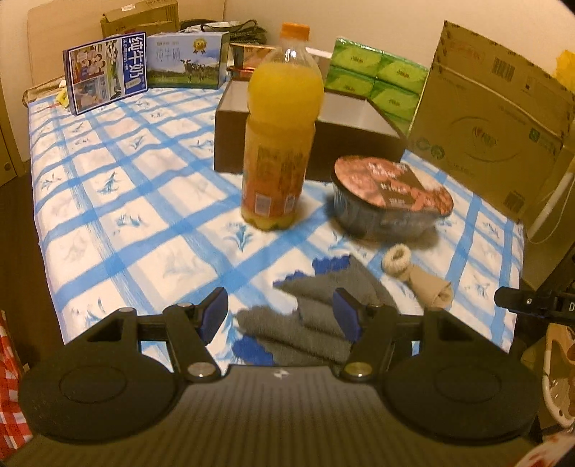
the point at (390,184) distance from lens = 36.3cm
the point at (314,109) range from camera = 27.8cm
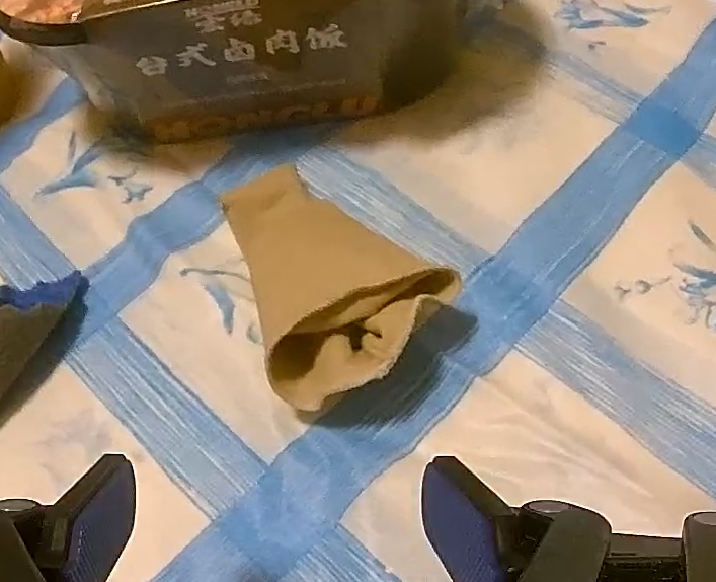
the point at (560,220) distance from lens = 26.9cm
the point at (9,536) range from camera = 8.9cm
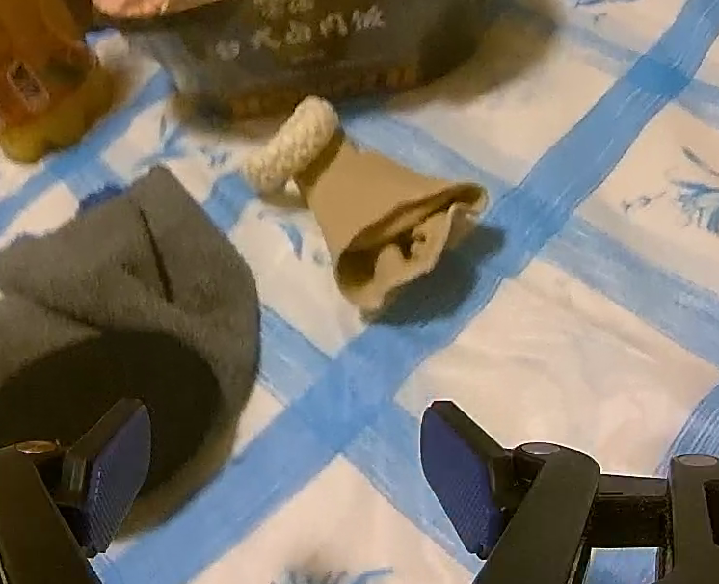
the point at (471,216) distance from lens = 28.1cm
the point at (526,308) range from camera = 26.0cm
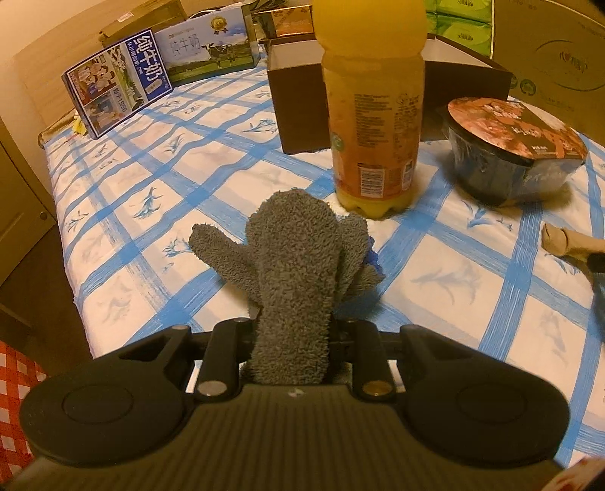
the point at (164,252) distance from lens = 27.8cm
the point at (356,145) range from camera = 22.0cm
